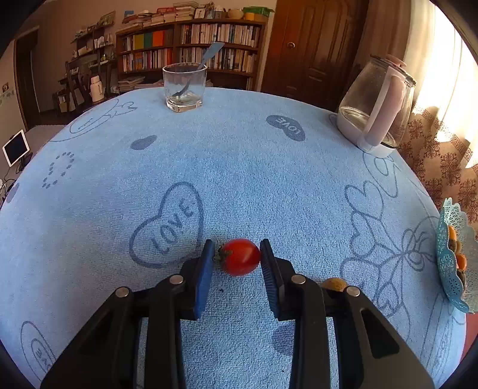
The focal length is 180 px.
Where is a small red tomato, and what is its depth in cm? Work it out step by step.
Location: (240, 257)
Opposite edges: (235, 238), (244, 275)
Apparent size = √((244 - 235)² + (275 - 238)²) = 38 px
Real size ≈ 2.5 cm
Depth = focal length × real size / apparent size = 180 × 2.5 / 38 = 11.8 cm
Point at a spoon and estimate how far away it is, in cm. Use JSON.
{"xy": [213, 51], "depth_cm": 19.6}
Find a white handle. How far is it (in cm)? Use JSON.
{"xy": [376, 110], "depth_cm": 19.8}
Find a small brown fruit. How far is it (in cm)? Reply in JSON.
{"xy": [335, 284], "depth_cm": 10.6}
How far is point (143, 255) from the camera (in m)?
0.120
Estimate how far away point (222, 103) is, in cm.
30.3
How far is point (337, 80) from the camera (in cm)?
135.6
